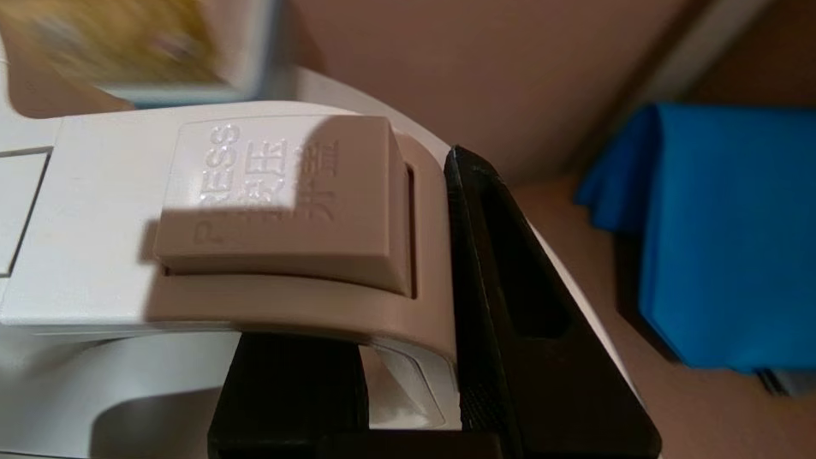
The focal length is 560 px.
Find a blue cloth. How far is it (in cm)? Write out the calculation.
Position in the image: (754, 191)
Edge pixels: (738, 108), (738, 369)
Size in the image = 369 - 108 = 261 px
Actual size ≈ 24.2 cm
Distance = focal length × actual size / size in the image = 560 × 24.2 / 261 = 51.9 cm
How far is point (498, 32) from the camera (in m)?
0.477
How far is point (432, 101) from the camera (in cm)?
55.8
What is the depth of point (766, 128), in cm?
50.5
